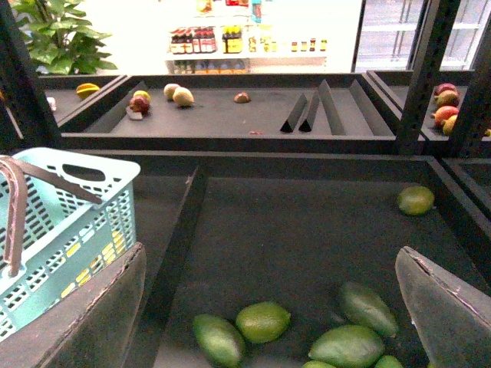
[INFO] the lemon at 263,321 offset above or below gripper aim (wrist camera): 13 inches down
[INFO] the basket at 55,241 distance (gripper tips): 14 inches
[INFO] the lemon at 263,321 offset from fingertips along pointing direction: 9 inches
